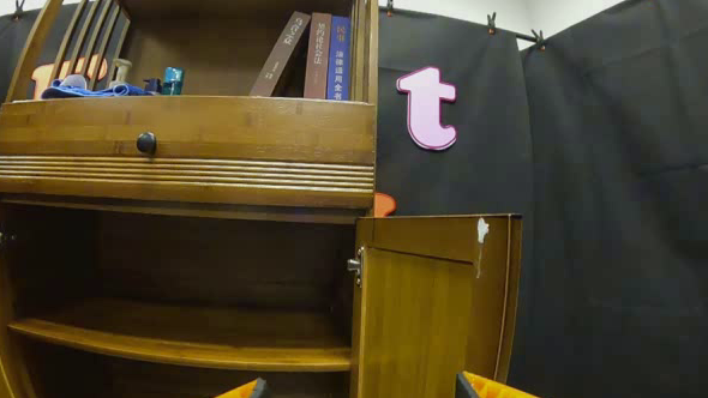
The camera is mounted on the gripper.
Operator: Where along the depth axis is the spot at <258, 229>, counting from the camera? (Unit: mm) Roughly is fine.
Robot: about 853 mm
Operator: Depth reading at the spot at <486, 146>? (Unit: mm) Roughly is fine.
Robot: about 1191 mm
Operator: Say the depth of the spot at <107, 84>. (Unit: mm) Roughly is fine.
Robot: about 745 mm
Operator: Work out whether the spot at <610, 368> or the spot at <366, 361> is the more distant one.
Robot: the spot at <610, 368>
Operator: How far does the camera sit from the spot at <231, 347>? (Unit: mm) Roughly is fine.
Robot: about 522 mm
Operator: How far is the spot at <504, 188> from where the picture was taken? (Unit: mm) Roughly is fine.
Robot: about 1172 mm
